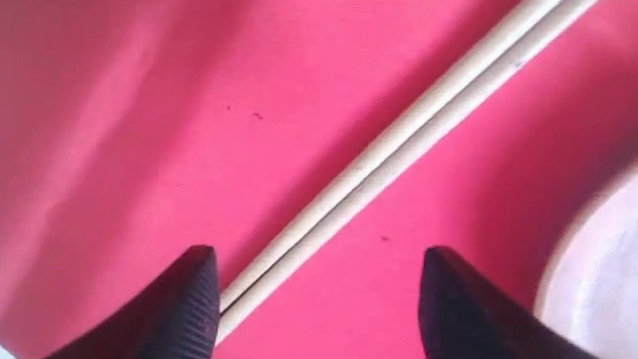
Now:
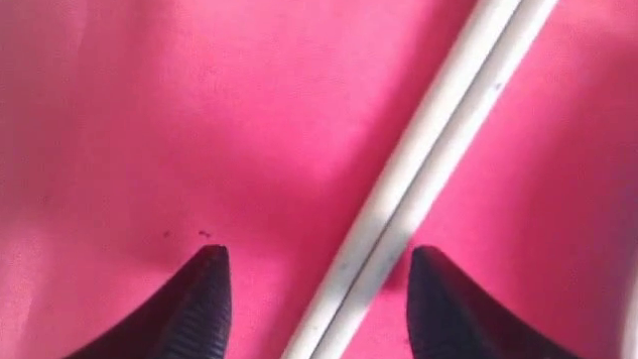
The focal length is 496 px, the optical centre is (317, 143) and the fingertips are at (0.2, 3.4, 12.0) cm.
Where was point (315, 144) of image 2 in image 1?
[365, 70]
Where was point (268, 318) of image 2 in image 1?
[288, 189]
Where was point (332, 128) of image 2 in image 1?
[381, 63]
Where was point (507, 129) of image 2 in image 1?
[514, 99]
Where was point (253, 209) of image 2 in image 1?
[304, 107]
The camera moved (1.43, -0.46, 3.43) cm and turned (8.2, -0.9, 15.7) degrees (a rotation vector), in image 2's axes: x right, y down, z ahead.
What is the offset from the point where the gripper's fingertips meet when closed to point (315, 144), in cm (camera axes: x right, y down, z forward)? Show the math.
Same point in image 1: (365, 70)
Lens distortion: small
Corrected for the turn = (365, 70) rotated by (-8.2, 0.9, -15.7) degrees = (360, 129)
Disparity in x = 360 - 315 = 45 px
Pixels from centre = 360 - 317 = 43 px
Depth = (focal length × move right - pixels from centre × move ahead) / disparity = (496 × 1.43 - 43 × 3.43) / 45 = (709.28 - 147.49) / 45 = 561.79 / 45 = 12.5 cm
Right of the camera = (x - centre x) × depth / focal length = (315 - 317) × 12.5 / 496 = -0.1 cm
Down from the camera = (y - centre y) × depth / focal length = (144 - 143) × 12.5 / 496 = 0.0 cm
Offset = (right, down, depth) - fingertips = (-0.1, 0.0, 12.5) - (0.2, 3.4, 12.0) = (-0.3, -3.4, 0.5) cm
If I closed now, would that point be between the fingertips? no
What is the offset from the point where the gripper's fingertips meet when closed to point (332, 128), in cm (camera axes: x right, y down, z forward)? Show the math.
Same point in image 1: (381, 63)
Lens distortion: small
Corrected for the turn = (381, 63) rotated by (-8.2, 0.9, -15.7) degrees = (374, 119)
Disparity in x = 374 - 332 = 42 px
Pixels from centre = 374 - 317 = 57 px
Depth = (focal length × move right - pixels from centre × move ahead) / disparity = (496 × 1.43 - 57 × 3.43) / 42 = (709.28 - 195.51) / 42 = 513.77 / 42 = 12.2 cm
Right of the camera = (x - centre x) × depth / focal length = (332 - 317) × 12.2 / 496 = 0.4 cm
Down from the camera = (y - centre y) × depth / focal length = (128 - 143) × 12.2 / 496 = -0.4 cm
Offset = (right, down, depth) - fingertips = (0.4, -0.4, 12.2) - (0.2, 3.4, 12.0) = (0.2, -3.8, 0.2) cm
If I closed now, would that point be between the fingertips? no
